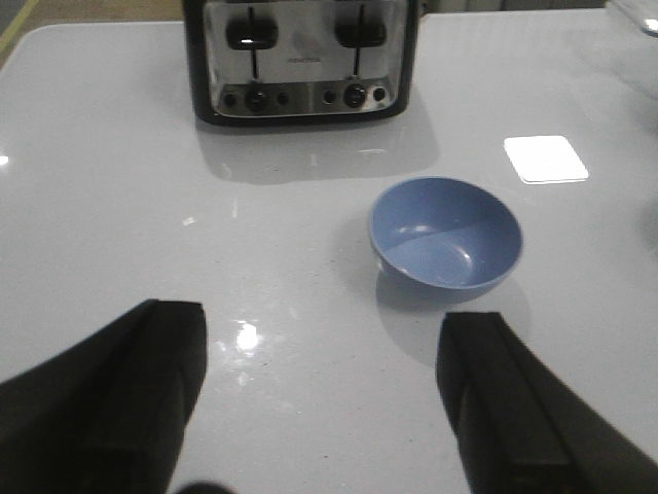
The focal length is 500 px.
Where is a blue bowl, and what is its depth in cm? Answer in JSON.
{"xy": [444, 237], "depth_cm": 49.9}
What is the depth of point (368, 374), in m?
0.405
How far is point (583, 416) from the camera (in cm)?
7.8
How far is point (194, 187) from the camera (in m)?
0.552
